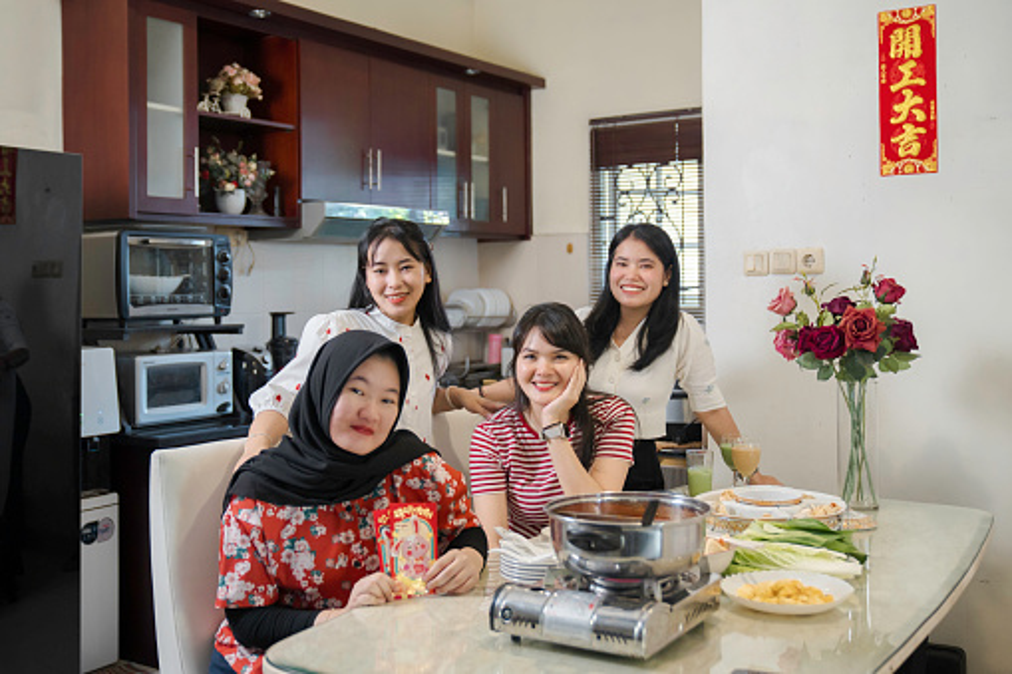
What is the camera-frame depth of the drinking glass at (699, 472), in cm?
228.7
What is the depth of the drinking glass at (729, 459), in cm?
235.0
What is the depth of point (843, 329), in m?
2.268
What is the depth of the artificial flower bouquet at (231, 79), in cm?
390.6
